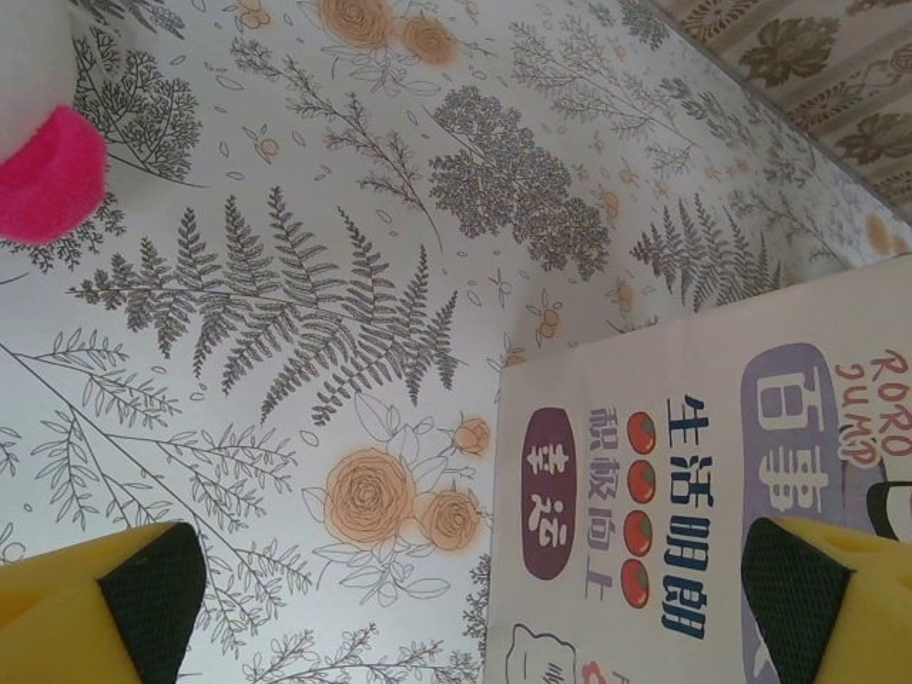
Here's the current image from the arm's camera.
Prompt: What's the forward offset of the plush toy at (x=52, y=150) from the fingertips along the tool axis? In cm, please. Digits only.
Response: 9.7

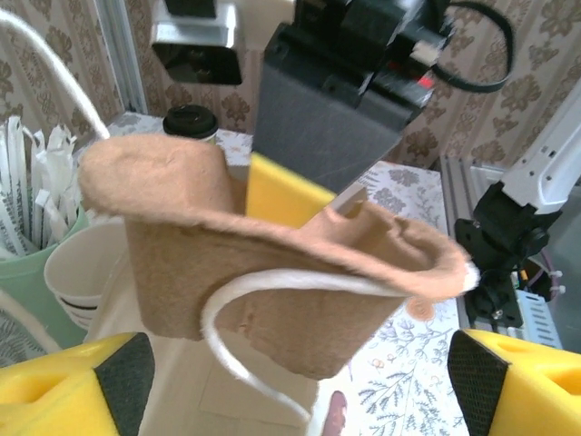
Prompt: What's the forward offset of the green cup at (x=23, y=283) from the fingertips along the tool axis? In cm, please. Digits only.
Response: 18.9

